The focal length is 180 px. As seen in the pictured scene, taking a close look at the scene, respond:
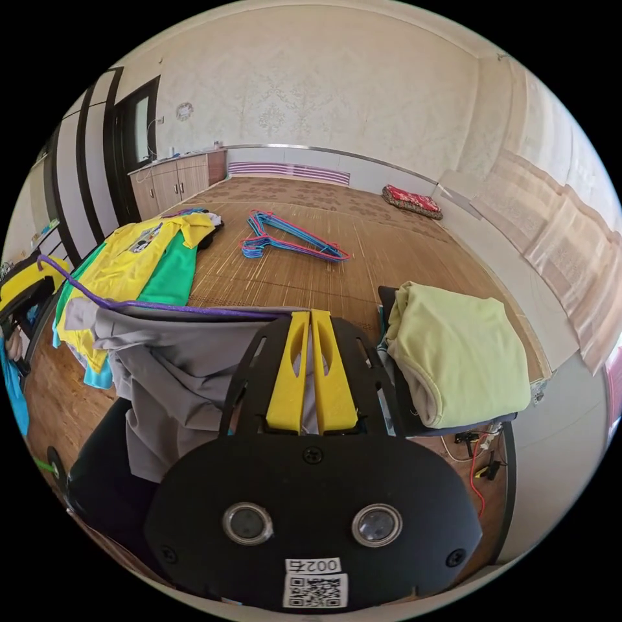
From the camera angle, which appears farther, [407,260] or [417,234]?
[417,234]

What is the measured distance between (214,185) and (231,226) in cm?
124.1

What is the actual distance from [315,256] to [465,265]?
0.99 meters

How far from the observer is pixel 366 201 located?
140.7 cm

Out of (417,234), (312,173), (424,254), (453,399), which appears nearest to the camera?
(453,399)

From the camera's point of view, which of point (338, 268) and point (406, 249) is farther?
point (406, 249)

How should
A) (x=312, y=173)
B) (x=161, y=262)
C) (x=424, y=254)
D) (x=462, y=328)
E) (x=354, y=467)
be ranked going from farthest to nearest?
(x=312, y=173), (x=424, y=254), (x=161, y=262), (x=462, y=328), (x=354, y=467)

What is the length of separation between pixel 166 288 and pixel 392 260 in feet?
2.71

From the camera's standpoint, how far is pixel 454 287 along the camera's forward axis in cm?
67.4

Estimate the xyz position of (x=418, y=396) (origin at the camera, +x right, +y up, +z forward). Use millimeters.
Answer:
(147, -114, 212)

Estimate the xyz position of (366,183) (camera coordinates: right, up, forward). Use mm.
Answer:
(605, 1480, 1697)

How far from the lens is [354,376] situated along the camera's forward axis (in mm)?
75

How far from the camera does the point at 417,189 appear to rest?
5.449ft

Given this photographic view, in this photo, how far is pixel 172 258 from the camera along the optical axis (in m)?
0.47

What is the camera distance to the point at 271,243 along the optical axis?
641mm

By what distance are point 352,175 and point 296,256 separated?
5.774 ft

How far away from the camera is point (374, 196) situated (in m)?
1.63

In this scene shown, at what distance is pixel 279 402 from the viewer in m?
0.07

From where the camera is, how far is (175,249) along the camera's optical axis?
1.575 ft

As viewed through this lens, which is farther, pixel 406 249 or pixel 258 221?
pixel 406 249

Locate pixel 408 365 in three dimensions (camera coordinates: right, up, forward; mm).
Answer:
(132, -71, 224)

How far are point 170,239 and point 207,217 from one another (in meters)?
0.19

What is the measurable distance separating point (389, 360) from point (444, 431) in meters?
0.17
